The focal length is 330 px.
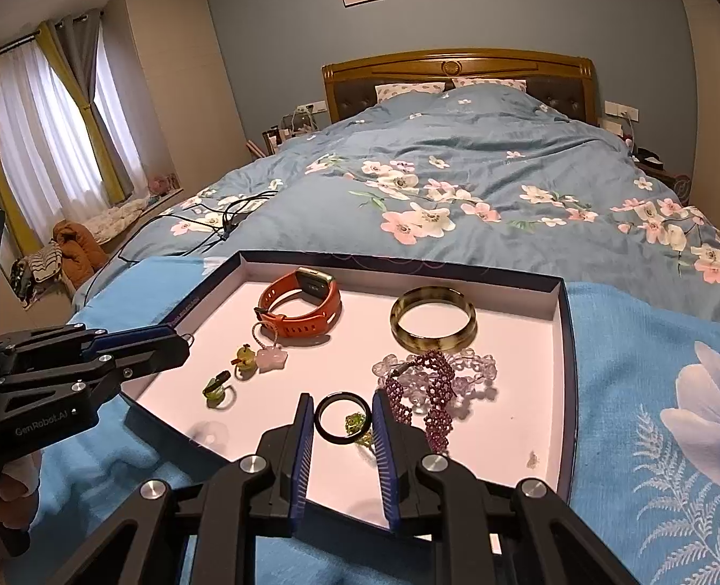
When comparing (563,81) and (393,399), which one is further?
(563,81)

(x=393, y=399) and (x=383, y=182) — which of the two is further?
(x=383, y=182)

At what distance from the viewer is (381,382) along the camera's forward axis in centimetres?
18.8

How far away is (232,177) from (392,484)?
128.0cm

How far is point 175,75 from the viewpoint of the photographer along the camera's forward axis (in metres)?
1.824

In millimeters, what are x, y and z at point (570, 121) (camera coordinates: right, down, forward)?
(1030, -857, 1208)

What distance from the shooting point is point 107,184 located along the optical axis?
1854 millimetres

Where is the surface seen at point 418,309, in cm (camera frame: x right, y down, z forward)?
(4.4, 1.2, 24.8)

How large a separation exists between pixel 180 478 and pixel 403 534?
0.162 meters

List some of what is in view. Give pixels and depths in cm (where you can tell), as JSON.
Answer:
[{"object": "shallow box lid", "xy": [562, 358], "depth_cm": 17.1}, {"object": "purple bead bracelets", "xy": [438, 383]}, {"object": "black ring", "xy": [342, 416]}]

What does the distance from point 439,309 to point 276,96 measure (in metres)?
2.706

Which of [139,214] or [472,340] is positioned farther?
[139,214]

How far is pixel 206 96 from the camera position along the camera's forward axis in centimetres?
213.8

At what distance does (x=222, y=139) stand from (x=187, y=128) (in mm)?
372

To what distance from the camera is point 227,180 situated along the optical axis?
44.49 inches

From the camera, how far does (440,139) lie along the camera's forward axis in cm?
92.5

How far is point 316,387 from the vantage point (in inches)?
7.99

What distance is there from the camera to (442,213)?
0.575 meters
